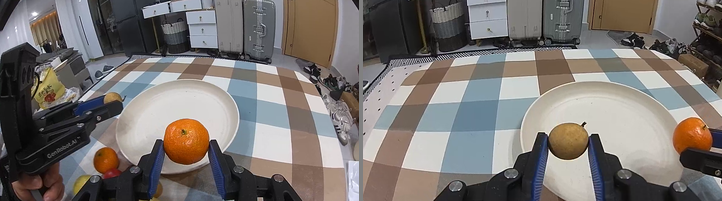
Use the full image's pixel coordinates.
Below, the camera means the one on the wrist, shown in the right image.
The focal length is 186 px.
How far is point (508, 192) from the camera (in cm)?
6.6
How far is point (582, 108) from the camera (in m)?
0.319
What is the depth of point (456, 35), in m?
1.707
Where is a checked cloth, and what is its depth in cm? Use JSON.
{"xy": [453, 113], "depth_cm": 29.5}
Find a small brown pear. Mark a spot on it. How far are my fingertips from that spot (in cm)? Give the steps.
Where the fingertips would meet: at (567, 139), depth: about 13.1 cm
Small brown pear: at (568, 141), depth: about 11.8 cm
Forward = object depth - fingertip depth = 11.8 - 13.1 = -1.3 cm
Right of the fingertips: about 0.1 cm
Down from the fingertips: about -0.2 cm
Straight-line distance = sqrt(forward^2 + right^2 + down^2) = sqrt((-1.3)^2 + 0.1^2 + (-0.2)^2) = 1.3 cm
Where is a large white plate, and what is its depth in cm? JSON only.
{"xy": [603, 101], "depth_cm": 33.8}
